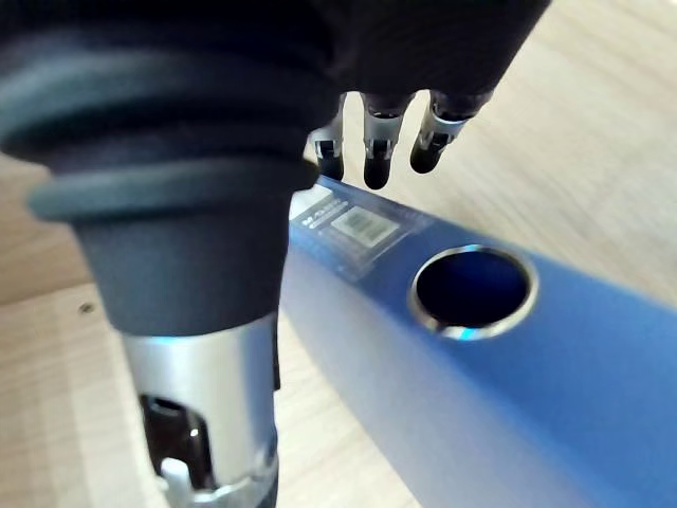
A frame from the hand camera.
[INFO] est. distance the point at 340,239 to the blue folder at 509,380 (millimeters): 75
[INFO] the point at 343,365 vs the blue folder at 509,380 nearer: blue folder at 509,380
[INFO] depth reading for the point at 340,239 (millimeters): 129
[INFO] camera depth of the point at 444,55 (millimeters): 78
